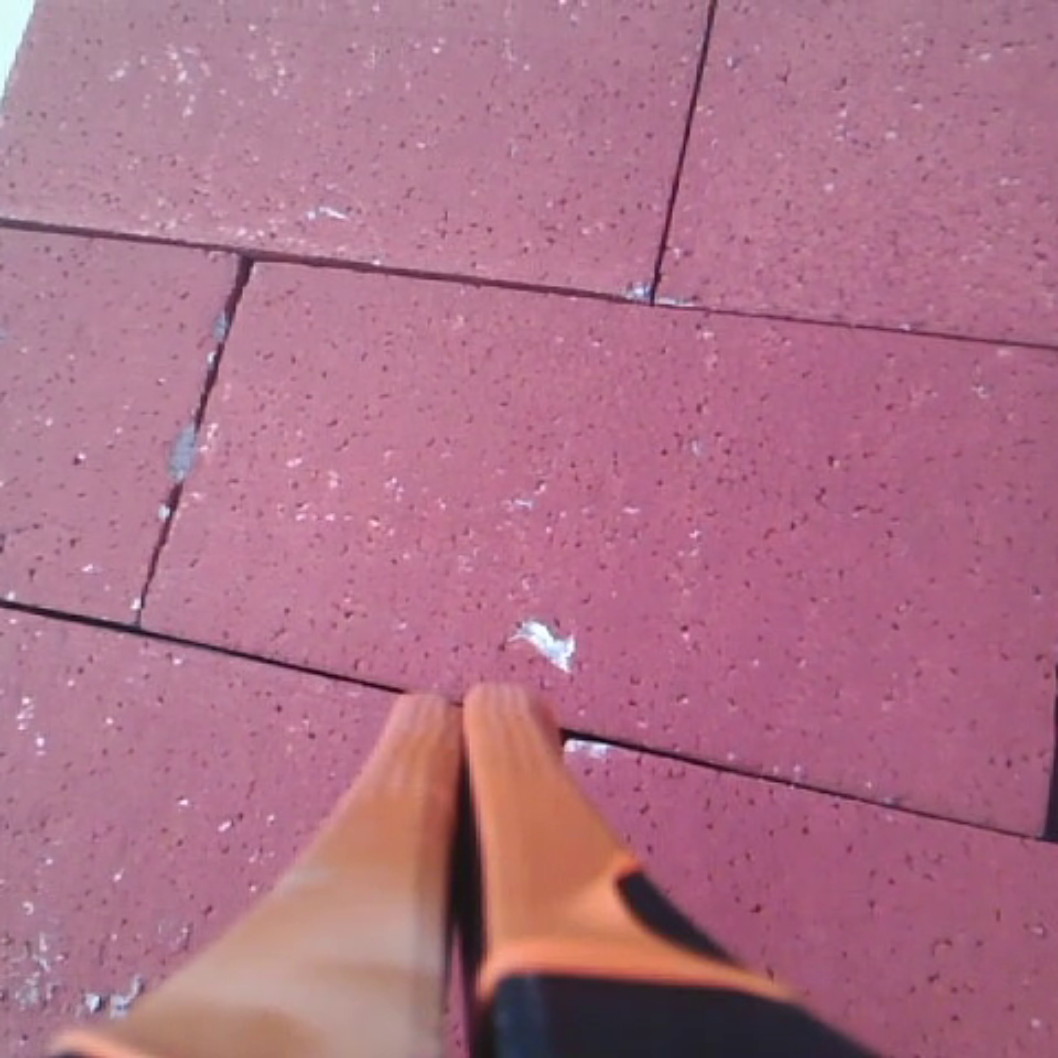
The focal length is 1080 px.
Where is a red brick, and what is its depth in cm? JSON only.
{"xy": [792, 534], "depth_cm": 27.7}
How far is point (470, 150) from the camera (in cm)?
33.0
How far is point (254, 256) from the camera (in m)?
0.342
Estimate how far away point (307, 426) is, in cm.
31.8
